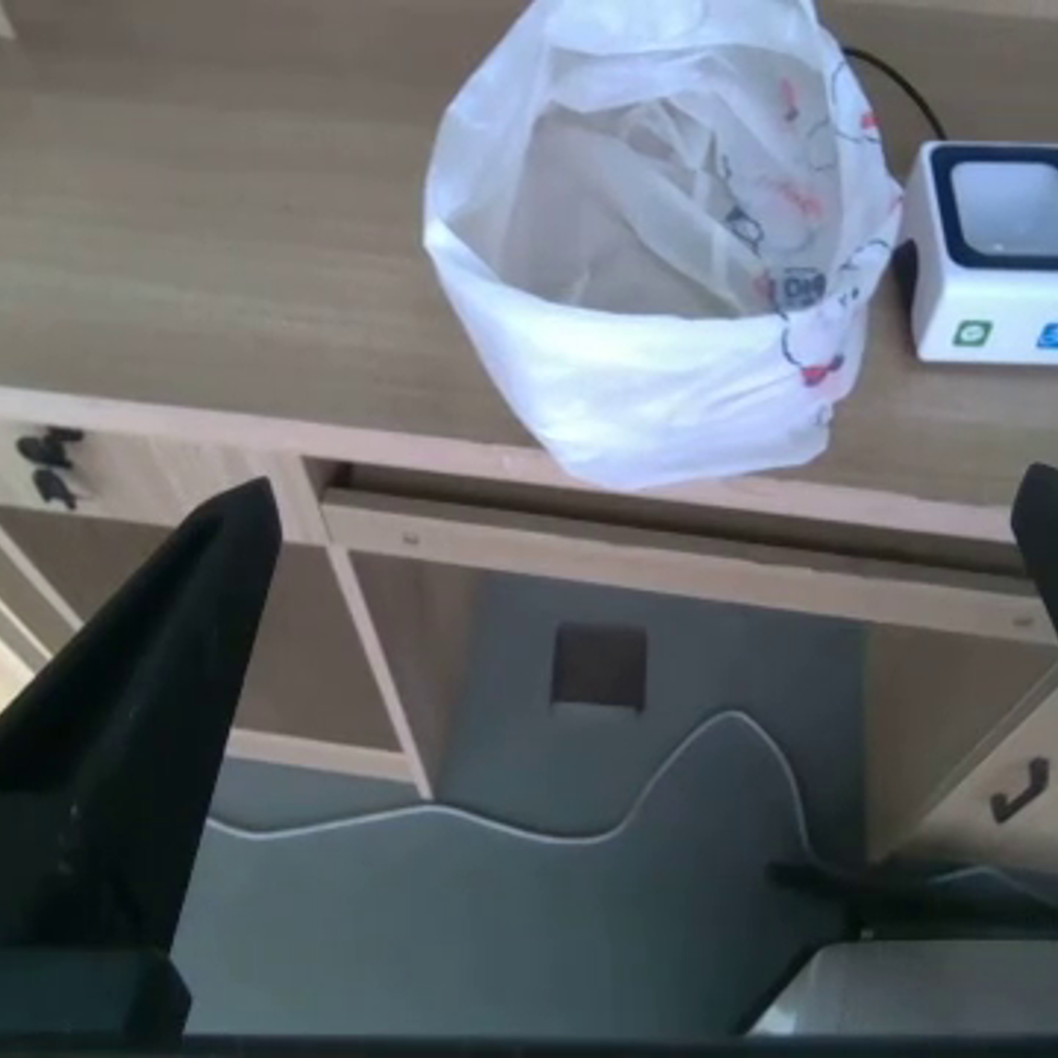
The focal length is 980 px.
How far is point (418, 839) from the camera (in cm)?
108.5
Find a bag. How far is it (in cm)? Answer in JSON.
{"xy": [659, 201], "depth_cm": 58.5}
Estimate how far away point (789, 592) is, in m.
0.593
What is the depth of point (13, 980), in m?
0.067
